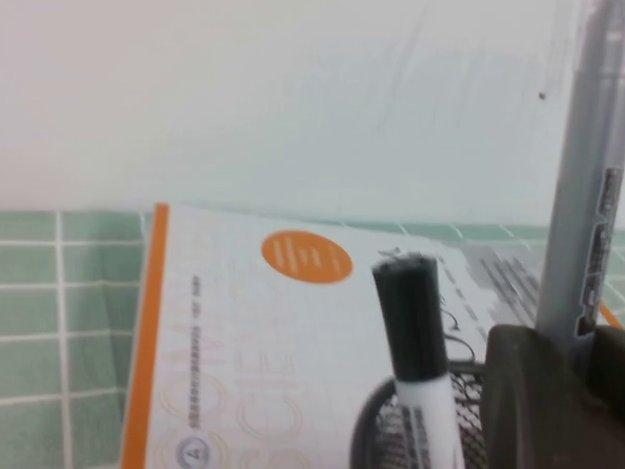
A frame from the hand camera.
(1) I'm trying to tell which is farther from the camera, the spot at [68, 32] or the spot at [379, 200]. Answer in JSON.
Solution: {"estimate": "spot at [379, 200]"}
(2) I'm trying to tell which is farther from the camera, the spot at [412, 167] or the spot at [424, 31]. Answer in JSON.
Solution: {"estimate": "spot at [412, 167]"}
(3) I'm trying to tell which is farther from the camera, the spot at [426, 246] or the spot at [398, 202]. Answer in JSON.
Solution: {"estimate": "spot at [398, 202]"}
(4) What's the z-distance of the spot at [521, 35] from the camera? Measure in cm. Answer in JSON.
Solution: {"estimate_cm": 40.9}
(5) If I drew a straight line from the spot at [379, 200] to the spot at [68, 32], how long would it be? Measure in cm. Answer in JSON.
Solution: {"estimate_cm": 22.7}
